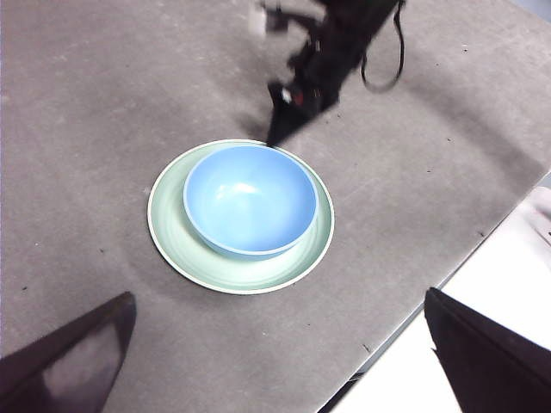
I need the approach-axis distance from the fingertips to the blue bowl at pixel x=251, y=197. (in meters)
0.327 meters
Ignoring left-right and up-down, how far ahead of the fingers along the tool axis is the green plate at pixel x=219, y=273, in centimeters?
24.6 centimeters
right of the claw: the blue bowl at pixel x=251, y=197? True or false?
False
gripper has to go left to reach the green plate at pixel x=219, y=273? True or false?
True
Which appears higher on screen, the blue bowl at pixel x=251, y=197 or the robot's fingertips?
The blue bowl at pixel x=251, y=197
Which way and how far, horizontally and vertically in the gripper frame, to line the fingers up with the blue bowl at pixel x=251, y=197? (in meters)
Left 0.036 meters / down 0.079 meters
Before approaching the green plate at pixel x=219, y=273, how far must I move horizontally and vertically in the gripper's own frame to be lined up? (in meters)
Left 0.065 meters / down 0.133 meters
